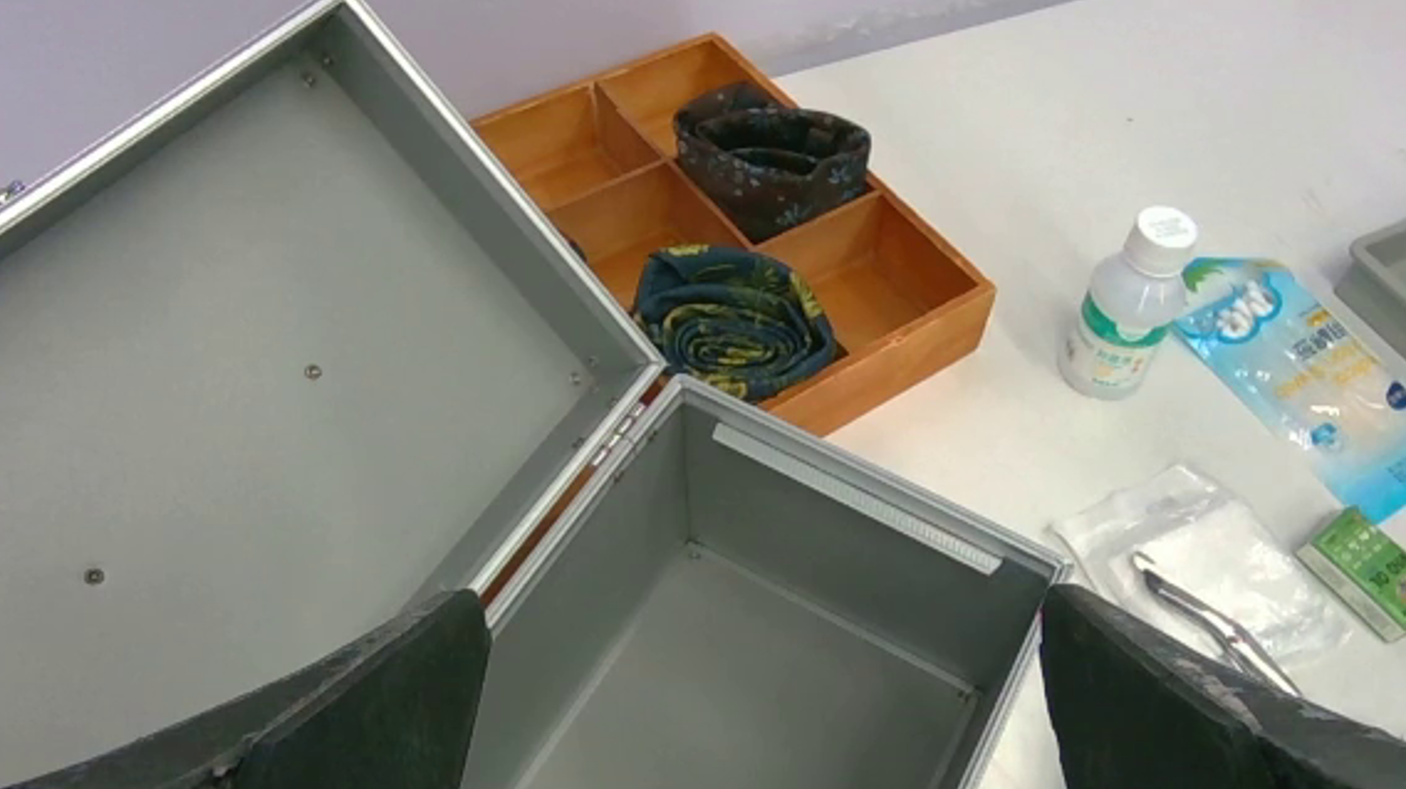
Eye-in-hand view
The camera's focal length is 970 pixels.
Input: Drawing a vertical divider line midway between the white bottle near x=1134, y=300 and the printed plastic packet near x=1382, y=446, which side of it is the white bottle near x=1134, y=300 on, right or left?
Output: left
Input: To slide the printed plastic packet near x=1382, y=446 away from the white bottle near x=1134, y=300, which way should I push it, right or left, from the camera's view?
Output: right
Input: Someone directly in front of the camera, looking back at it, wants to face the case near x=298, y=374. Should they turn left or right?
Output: right
